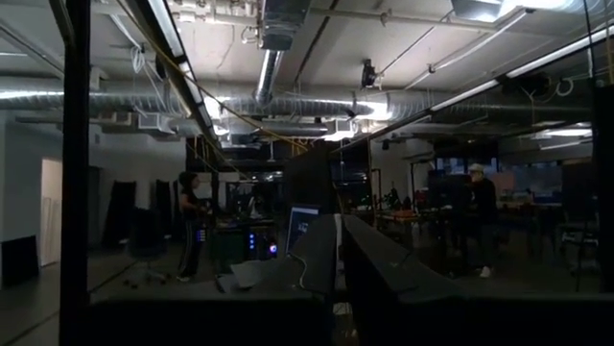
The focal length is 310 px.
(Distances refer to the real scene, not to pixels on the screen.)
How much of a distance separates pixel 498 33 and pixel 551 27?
53.6cm

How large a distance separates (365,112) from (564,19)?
263.0 centimetres

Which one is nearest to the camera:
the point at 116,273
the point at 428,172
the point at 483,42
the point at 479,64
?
the point at 483,42

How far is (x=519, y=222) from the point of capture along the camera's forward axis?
478.6 cm

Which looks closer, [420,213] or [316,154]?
[316,154]

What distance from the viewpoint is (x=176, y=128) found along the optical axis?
16.808 feet

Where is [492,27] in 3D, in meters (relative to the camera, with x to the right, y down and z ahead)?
(1.962, -1.570, 3.315)

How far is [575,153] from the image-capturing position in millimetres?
4680

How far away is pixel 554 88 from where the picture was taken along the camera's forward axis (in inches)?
186.79

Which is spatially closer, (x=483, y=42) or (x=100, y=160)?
(x=483, y=42)

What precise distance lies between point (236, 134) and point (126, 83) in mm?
1874

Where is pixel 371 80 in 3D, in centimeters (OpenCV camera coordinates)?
(86.5, -130.1, 433.2)

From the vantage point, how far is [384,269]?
0.229 ft

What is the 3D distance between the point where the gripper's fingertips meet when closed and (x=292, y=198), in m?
1.38

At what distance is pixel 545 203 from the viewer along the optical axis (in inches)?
184.62

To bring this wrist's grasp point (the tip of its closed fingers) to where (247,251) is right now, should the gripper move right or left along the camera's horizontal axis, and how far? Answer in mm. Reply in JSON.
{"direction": "left", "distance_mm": 785}

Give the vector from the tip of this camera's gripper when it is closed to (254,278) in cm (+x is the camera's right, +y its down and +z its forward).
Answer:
(-21.4, 36.7, 104.8)

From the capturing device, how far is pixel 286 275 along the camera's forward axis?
0.06 m

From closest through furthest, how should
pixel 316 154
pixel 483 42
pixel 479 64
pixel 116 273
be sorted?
pixel 316 154, pixel 483 42, pixel 479 64, pixel 116 273

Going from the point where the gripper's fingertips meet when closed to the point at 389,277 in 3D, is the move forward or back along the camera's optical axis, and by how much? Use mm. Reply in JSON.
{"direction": "back", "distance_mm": 43}

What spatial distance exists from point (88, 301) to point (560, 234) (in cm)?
560.7

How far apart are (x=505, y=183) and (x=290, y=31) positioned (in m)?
4.29

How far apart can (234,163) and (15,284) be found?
3.52 m

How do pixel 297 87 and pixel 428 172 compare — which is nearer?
pixel 297 87

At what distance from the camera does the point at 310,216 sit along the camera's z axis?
4.064 feet

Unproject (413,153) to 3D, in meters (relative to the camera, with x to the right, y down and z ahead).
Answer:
(1.819, -0.362, 5.431)

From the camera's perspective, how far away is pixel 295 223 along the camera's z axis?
1.39 metres
